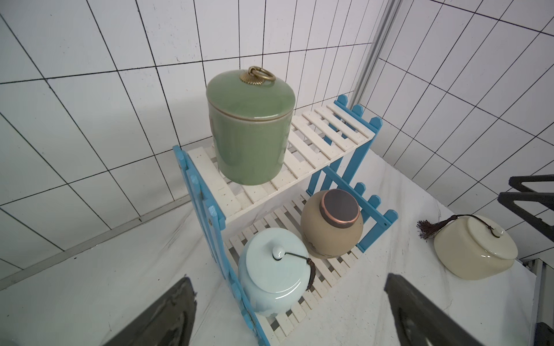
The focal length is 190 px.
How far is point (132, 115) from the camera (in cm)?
33.0
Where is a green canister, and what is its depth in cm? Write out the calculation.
Position in the image: (251, 99)
Endpoints: (211, 131), (290, 121)
Apparent size = sqrt((290 - 211)^2 + (131 - 121)^2) = 80 px
Actual size ≈ 7.3 cm
Depth = focal length * actual size / apparent size = 190 * 7.3 / 80 = 17.3 cm
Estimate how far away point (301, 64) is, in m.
0.512
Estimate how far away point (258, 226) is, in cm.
45.9
